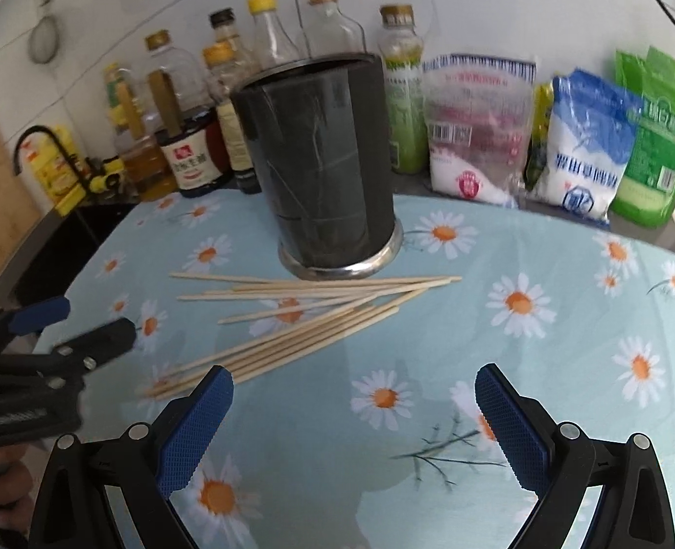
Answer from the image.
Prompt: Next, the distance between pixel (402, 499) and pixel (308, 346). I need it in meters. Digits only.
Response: 0.127

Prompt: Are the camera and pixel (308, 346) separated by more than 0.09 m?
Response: yes

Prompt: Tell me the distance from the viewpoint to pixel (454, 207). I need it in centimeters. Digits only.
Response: 29.4

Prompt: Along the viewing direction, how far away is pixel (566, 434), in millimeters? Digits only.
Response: 57

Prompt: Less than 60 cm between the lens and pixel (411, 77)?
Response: yes

